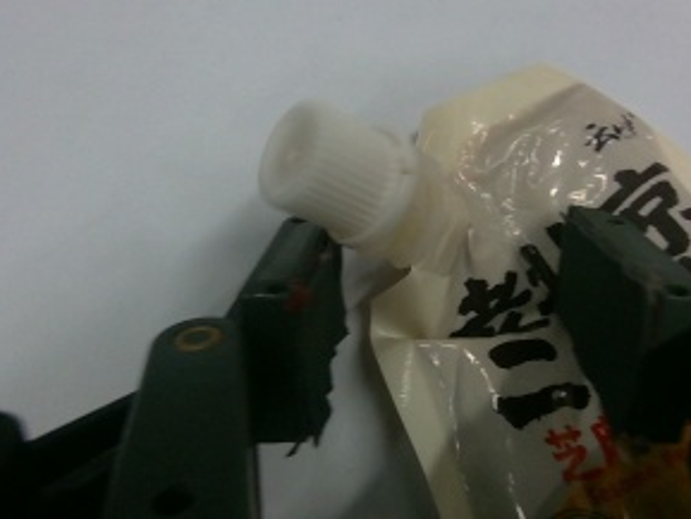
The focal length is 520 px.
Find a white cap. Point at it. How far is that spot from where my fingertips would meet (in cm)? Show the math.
Where the fingertips would meet: at (448, 266), depth ≈ 11.4 cm
White cap: at (338, 168), depth ≈ 7.9 cm
Ahead = object depth - fingertip depth = 7.9 - 11.4 = -3.5 cm
Right of the fingertips ≈ -2.0 cm
Down from the fingertips ≈ -1.7 cm
Total distance = sqrt(ahead^2 + right^2 + down^2) = sqrt((-3.5)^2 + (-2.0)^2 + (-1.7)^2) = 4.4 cm
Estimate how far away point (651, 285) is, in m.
0.066
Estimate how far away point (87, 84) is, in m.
0.130
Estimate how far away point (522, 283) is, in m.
0.088
